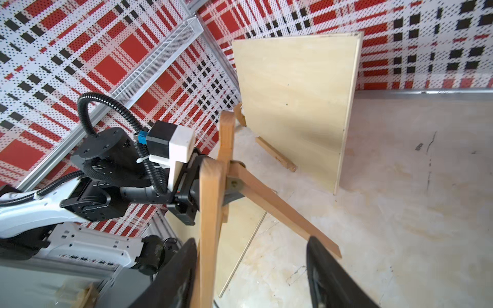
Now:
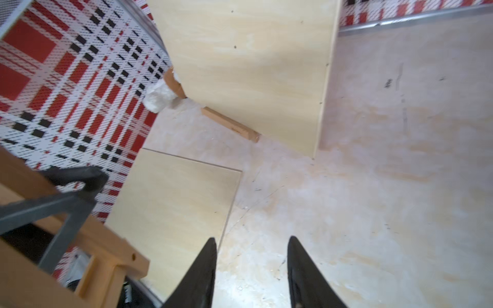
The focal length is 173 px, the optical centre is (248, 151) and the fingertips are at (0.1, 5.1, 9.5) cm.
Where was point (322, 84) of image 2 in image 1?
[340, 141]
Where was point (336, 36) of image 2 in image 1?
[349, 114]
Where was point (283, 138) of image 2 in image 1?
[313, 173]
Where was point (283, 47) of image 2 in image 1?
[316, 113]
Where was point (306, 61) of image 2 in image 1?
[330, 125]
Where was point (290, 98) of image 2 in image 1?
[319, 146]
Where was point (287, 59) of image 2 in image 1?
[319, 121]
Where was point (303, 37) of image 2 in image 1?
[329, 111]
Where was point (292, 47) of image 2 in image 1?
[322, 114]
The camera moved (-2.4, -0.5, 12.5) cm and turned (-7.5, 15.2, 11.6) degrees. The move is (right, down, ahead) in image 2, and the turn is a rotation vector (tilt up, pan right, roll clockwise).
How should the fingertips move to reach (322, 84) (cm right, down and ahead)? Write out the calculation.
Match in image 1: (340, 141)
Lens distortion: small
Corrected for the turn = (340, 141) rotated by (7.5, -15.2, -11.6) degrees = (283, 107)
Disparity in x = 283 − 322 = -39 px
Pixels from centre = 283 − 248 = 35 px
Depth = (focal length × move right − pixels from centre × move ahead) ÷ disparity = (173 × (-2.4) − 35 × 12.5) ÷ (-39) = (-415.2 − 437.5) ÷ (-39) = -852.7 ÷ (-39) = 21.9 cm
Right of the camera ≈ 9.5 cm
Down from the camera ≈ -8.0 cm
From the fingertips = (right, down, depth) − fingertips = (9.5, -8.0, 21.9) − (0.1, 5.1, 9.5) = (9.4, -13.1, 12.4) cm
Is that point where the fingertips would close? no
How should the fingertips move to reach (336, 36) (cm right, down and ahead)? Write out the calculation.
Match in image 1: (349, 114)
Lens distortion: small
Corrected for the turn = (349, 114) rotated by (7.5, -15.2, -11.6) degrees = (287, 81)
Disparity in x = 287 − 336 = -49 px
Pixels from centre = 287 − 248 = 39 px
Depth = (focal length × move right − pixels from centre × move ahead) ÷ disparity = (173 × (-2.4) − 39 × 12.5) ÷ (-49) = (-415.2 − 487.5) ÷ (-49) = -902.7 ÷ (-49) = 18.4 cm
Right of the camera ≈ 9.4 cm
Down from the camera ≈ -11.4 cm
From the fingertips = (right, down, depth) − fingertips = (9.4, -11.4, 18.4) − (0.1, 5.1, 9.5) = (9.3, -16.5, 8.9) cm
Is that point where the fingertips would close? no
